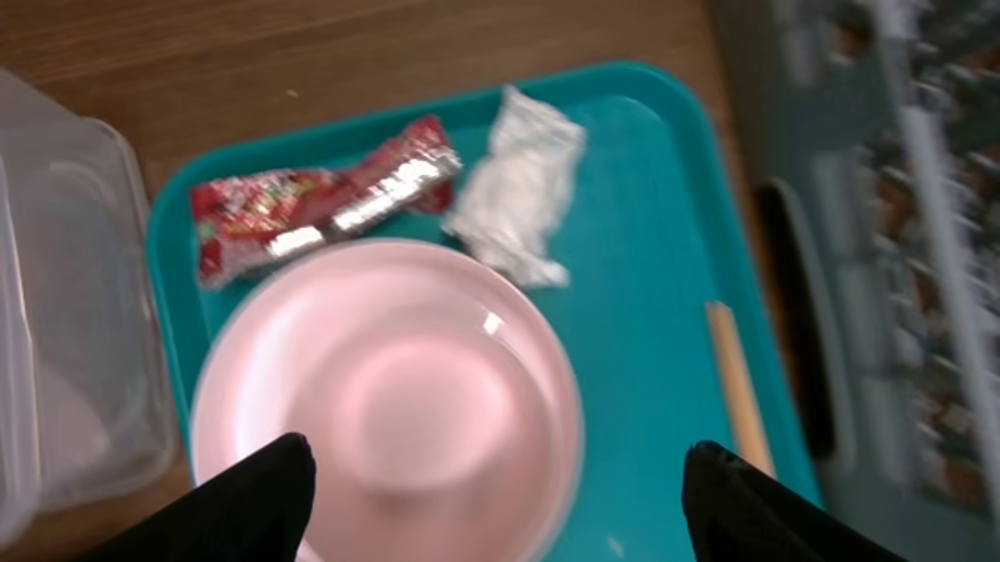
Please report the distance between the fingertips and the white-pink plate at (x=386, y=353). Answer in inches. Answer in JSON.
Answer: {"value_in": 6.6}
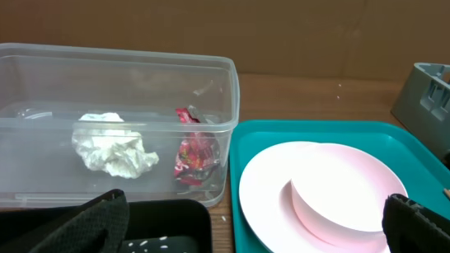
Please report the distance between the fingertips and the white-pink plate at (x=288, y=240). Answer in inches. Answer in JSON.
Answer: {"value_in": 7.4}
